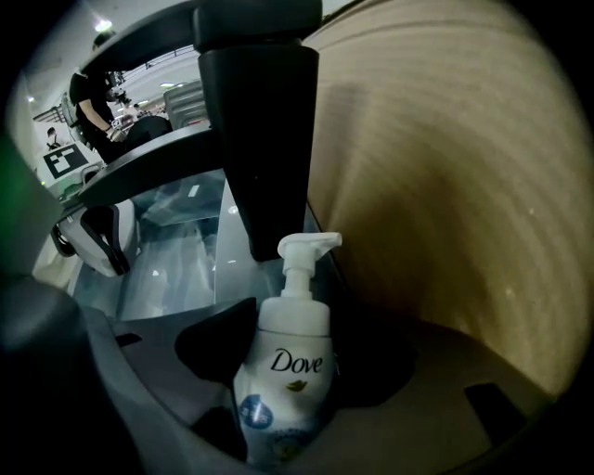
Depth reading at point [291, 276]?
3.2 inches.
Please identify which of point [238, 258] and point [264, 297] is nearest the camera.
Point [264, 297].
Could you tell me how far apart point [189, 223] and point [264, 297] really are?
13.3 inches.
